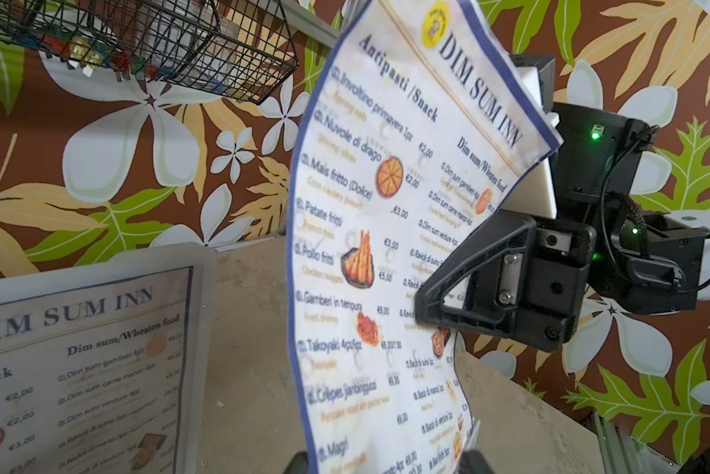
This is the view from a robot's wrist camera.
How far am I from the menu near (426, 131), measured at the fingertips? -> 10.2 cm in a straight line.
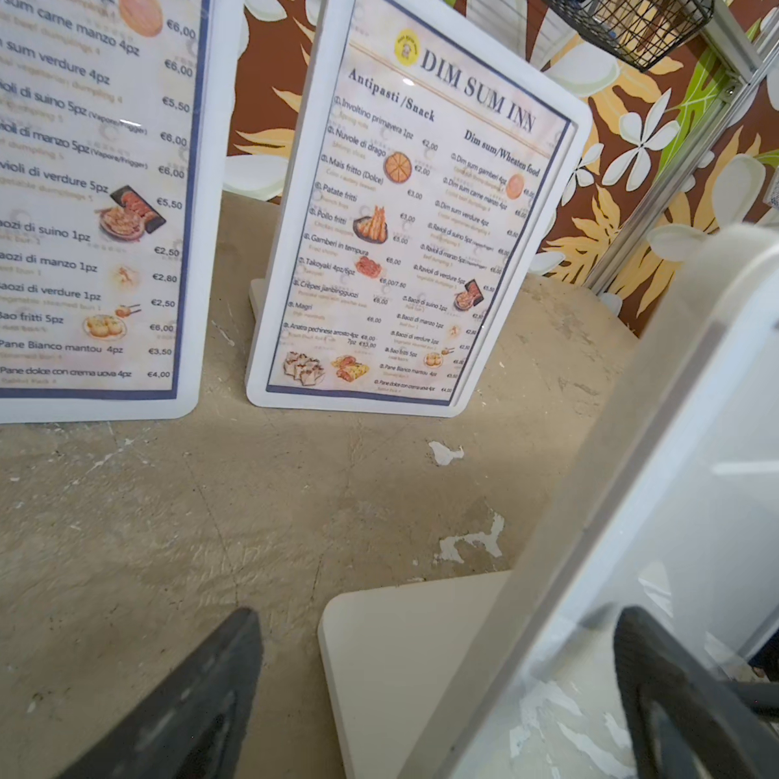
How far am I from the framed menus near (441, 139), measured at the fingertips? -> 22.6 cm in a straight line.
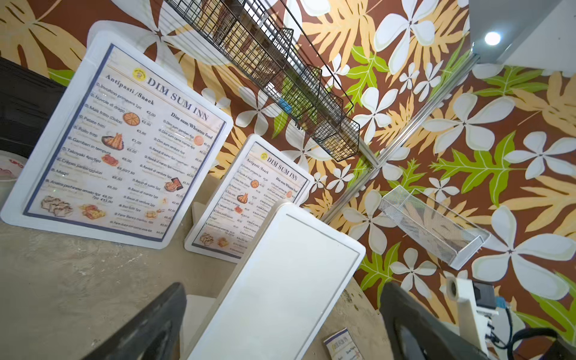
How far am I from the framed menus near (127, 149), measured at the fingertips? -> 26.4 cm in a straight line.
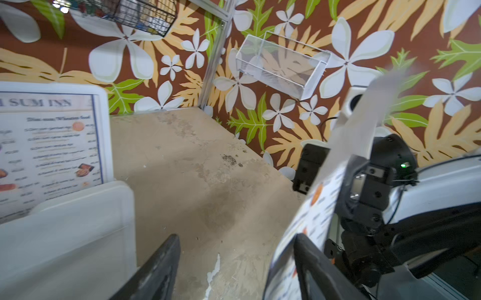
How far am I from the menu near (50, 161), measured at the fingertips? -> 30.0 cm in a straight line.
